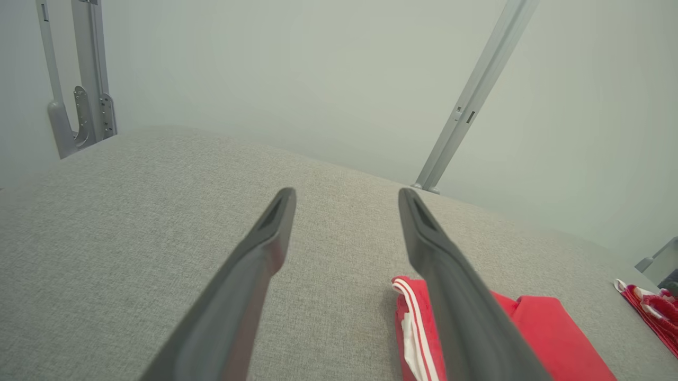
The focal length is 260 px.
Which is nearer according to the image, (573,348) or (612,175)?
(573,348)

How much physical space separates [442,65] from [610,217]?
0.842m

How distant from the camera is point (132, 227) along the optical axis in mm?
242

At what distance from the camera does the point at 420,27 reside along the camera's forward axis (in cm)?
61.9

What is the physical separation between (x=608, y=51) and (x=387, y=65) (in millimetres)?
575

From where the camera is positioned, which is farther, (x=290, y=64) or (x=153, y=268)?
(x=290, y=64)

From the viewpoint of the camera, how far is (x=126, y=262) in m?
0.213

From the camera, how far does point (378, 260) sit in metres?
0.295

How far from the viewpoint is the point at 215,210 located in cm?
28.9

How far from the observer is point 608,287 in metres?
0.399

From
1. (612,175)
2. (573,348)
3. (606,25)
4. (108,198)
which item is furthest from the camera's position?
(612,175)

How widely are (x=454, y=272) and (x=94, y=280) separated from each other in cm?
26.5

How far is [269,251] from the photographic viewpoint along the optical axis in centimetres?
7.7

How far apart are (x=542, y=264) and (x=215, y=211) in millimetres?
470

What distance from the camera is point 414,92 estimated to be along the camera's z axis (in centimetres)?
69.6

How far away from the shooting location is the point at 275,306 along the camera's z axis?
218mm

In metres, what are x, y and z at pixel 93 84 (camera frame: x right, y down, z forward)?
(-0.704, -0.274, 0.696)

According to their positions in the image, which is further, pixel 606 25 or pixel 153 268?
pixel 606 25

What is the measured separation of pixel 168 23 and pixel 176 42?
4.3 cm

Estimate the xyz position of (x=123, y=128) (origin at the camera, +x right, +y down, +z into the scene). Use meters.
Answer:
(-0.668, -0.163, 0.768)

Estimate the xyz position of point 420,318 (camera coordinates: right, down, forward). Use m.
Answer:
(0.065, 0.114, 0.213)

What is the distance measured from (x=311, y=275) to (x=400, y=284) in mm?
84

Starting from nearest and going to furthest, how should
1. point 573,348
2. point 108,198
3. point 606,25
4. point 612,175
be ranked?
1. point 573,348
2. point 108,198
3. point 606,25
4. point 612,175
